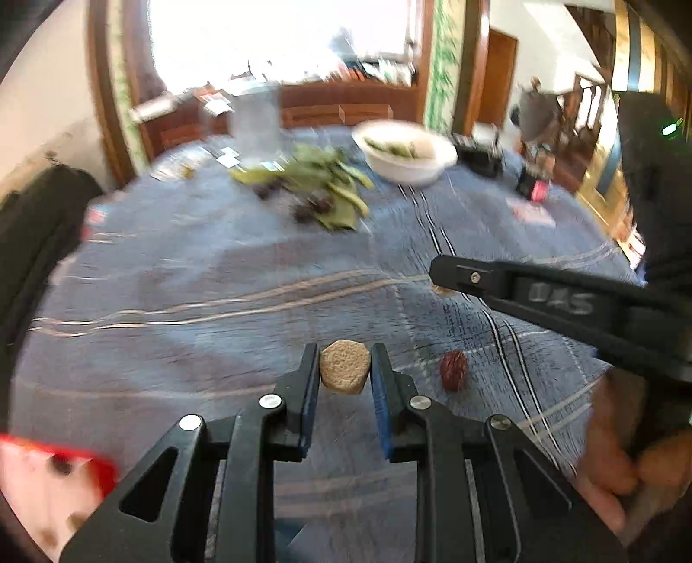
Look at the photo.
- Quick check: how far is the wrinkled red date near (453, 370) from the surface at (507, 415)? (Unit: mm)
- 57 mm
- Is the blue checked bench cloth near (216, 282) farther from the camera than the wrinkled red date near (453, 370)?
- Yes
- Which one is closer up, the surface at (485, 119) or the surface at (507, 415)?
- The surface at (507, 415)
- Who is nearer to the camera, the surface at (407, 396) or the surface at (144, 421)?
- The surface at (407, 396)
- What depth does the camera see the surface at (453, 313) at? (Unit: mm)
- 199 mm
